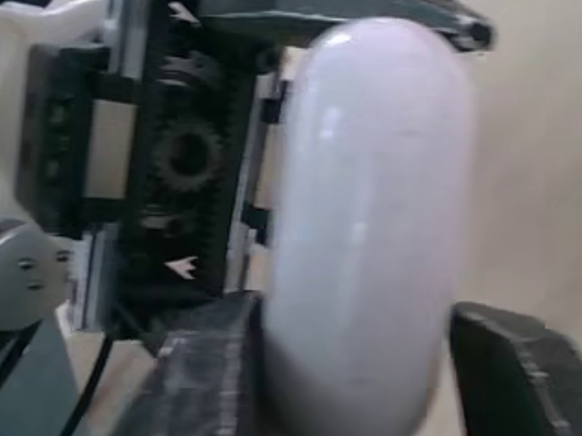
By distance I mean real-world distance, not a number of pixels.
From the point at 10,340 to the point at 294,375 it is twenty-six centimetres.
The distance separating the point at 180,366 and the point at 558,218 is roughly sixteen centimetres.
Along the camera's viewing axis, the point at 294,375 is eight centimetres out.
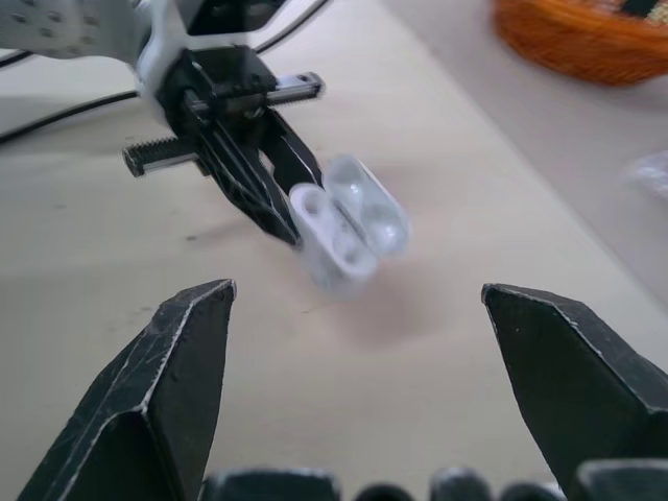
From the point at 184,362 to the point at 478,135 it is thirty-three centimetres.
The distance separating the point at 573,317 and the point at 329,310 is roughly sixteen centimetres.
Along the camera's viewing axis, the point at 517,28 is forty centimetres out.
